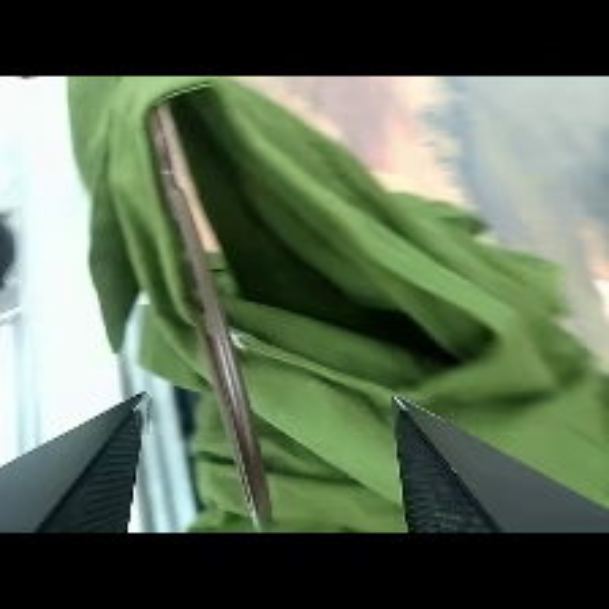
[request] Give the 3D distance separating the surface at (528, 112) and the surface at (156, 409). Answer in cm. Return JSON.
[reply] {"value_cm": 40.0}
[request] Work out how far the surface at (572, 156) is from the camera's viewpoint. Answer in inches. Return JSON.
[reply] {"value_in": 19.5}
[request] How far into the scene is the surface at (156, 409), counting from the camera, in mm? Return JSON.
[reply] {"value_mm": 507}
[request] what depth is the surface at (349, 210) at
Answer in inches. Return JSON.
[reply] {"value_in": 10.0}
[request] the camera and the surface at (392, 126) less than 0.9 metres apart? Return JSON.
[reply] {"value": true}
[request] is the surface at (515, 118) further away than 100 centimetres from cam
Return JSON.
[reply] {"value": false}
